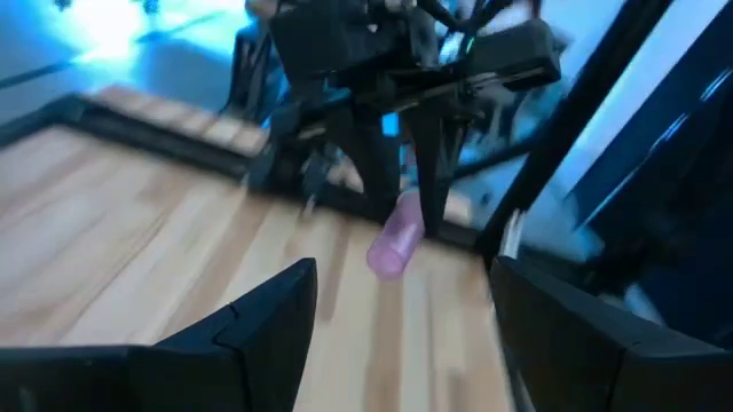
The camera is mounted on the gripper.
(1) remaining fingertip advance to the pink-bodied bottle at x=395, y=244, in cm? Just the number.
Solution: 8.1
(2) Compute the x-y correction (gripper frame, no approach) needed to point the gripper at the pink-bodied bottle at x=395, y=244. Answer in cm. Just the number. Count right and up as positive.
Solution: 0.3, -2.8
